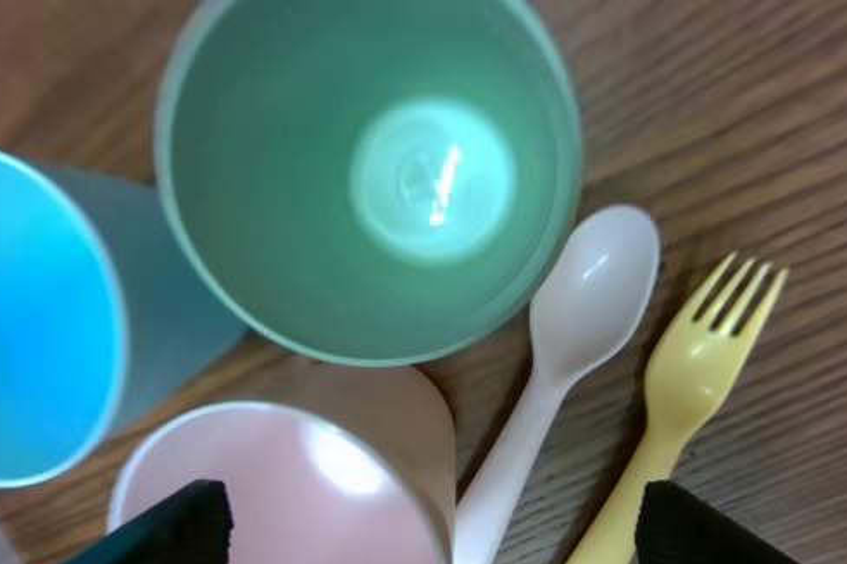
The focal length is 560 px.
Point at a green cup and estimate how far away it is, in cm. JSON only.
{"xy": [370, 140], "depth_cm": 17.4}
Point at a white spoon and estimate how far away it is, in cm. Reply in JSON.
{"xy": [592, 295], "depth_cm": 17.3}
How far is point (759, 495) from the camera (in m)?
0.180
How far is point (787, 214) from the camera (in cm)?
16.5
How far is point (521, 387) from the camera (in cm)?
18.8
